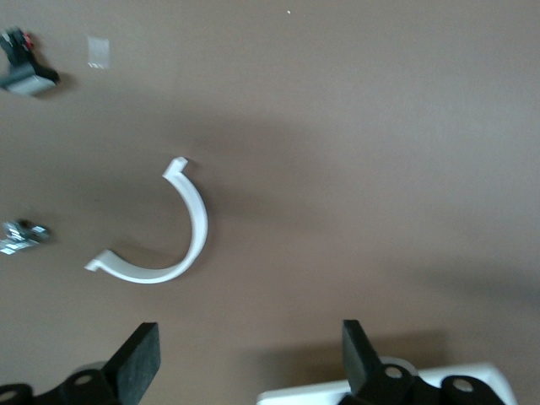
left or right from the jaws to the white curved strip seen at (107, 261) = left
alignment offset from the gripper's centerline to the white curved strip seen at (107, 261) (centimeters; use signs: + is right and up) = [-20.3, -3.1]
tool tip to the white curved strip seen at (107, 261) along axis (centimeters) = 25.2
